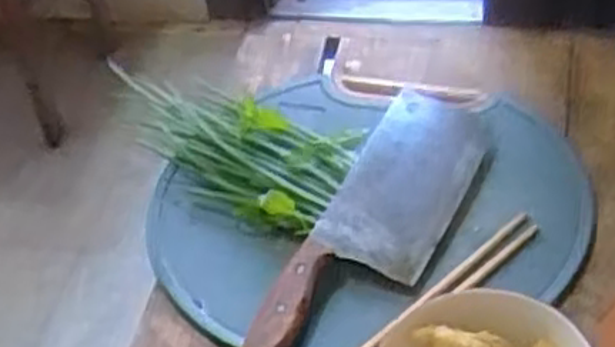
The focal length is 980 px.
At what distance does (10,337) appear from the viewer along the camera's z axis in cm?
155.3

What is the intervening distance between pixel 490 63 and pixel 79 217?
0.98 metres

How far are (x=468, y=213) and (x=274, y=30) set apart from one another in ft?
1.14

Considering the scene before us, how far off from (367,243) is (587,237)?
168 millimetres

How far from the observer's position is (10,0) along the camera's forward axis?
1.85 metres

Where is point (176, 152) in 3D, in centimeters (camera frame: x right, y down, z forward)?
(-11.5, -1.8, 87.1)

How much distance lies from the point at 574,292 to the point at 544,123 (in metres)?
0.17

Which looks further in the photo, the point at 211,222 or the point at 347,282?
the point at 211,222

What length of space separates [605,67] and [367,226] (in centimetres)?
28.0

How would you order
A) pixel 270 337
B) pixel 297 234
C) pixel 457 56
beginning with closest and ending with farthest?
pixel 270 337
pixel 297 234
pixel 457 56

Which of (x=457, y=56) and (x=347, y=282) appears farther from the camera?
(x=457, y=56)

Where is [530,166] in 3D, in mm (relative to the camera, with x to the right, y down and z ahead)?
(182, -6, 794)

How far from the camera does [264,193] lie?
812 mm

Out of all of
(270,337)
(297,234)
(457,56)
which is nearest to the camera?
(270,337)

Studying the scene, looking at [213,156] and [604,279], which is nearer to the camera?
[604,279]

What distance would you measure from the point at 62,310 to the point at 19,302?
7.1 cm

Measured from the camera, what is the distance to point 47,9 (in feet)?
6.54

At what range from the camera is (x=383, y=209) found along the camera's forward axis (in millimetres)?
753

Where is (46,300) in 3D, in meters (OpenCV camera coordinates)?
(-0.423, 0.207, 1.607)

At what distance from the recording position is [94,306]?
1.58 metres

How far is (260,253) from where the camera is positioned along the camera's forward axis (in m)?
0.77

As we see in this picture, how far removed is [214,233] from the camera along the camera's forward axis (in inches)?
31.71

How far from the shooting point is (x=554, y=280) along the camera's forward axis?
0.71 meters
